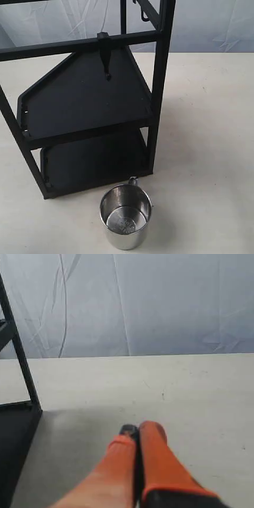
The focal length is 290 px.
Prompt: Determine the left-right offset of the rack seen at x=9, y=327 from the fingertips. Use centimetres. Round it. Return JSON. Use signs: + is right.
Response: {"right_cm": -19}

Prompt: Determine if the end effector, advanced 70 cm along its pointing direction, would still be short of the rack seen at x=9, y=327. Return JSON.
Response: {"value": false}

